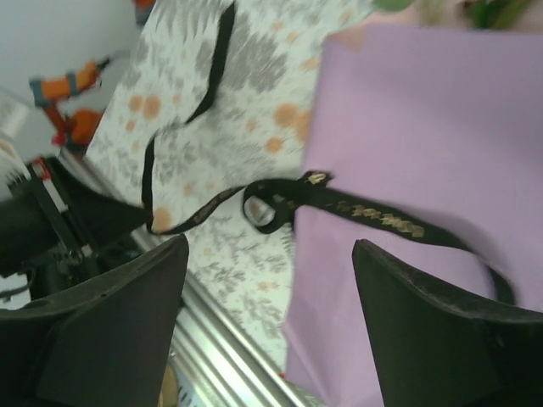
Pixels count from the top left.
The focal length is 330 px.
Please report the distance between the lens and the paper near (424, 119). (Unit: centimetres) About 29.6 cm
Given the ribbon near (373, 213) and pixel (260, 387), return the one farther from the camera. Pixel (260, 387)
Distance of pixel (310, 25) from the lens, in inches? About 15.7 in
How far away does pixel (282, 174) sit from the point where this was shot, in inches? About 16.0 in
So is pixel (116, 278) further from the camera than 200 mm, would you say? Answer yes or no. No
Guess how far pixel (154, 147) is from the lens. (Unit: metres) About 0.516 m
